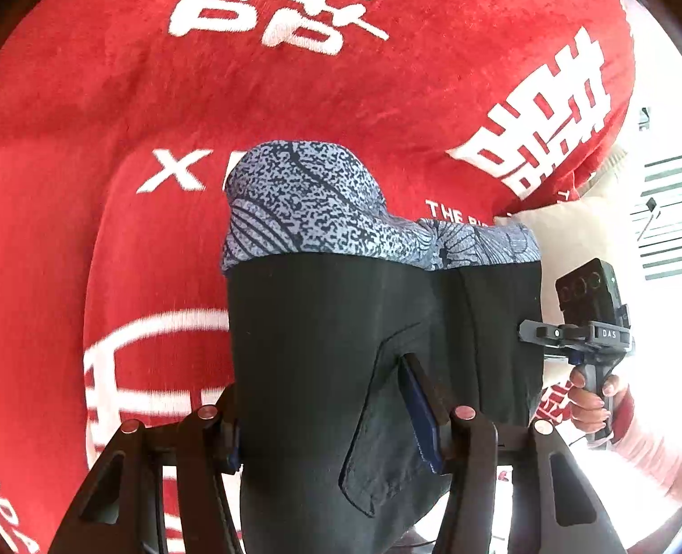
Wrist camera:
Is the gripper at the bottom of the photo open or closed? It is open, with its jaws spread apart.
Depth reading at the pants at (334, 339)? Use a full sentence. From the viewpoint of this photo, the pants at (334, 339) is 92 millimeters away.
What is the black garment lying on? It is lying on red fabric printed with white characters.
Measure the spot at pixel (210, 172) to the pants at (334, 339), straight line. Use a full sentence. The direct distance between the spot at pixel (210, 172) and the pants at (334, 339) works out to 218 millimeters.
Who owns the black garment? The photo can't show who owns it, so I can't tell.
